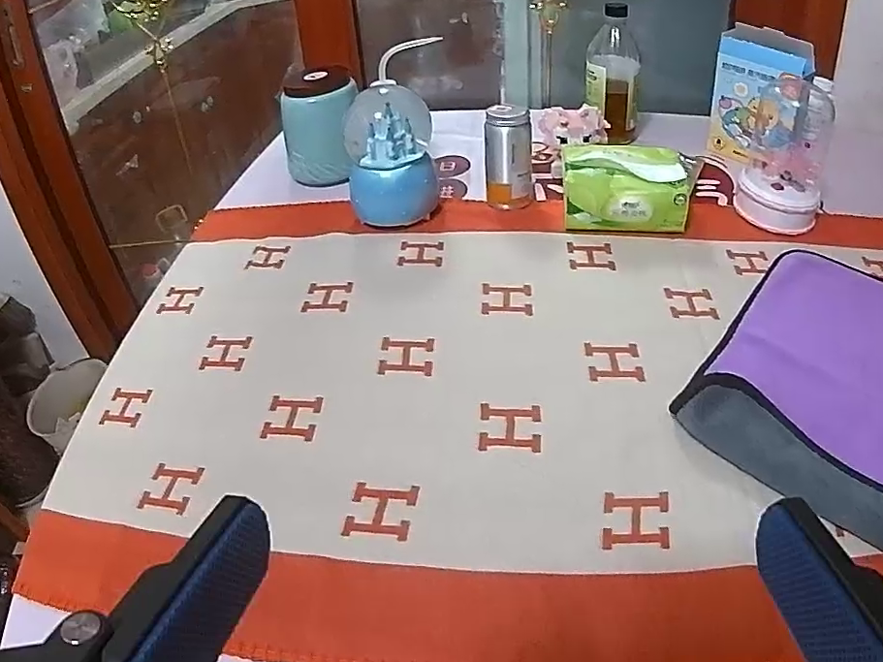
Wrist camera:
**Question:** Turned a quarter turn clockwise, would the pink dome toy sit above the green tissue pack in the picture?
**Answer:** no

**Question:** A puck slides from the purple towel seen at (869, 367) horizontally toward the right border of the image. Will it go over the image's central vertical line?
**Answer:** no

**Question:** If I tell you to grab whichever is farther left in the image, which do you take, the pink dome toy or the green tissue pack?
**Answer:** the green tissue pack

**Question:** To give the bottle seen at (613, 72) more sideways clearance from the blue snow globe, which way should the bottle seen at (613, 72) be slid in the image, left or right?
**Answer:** right

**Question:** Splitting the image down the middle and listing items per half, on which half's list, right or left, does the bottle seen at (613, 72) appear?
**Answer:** right

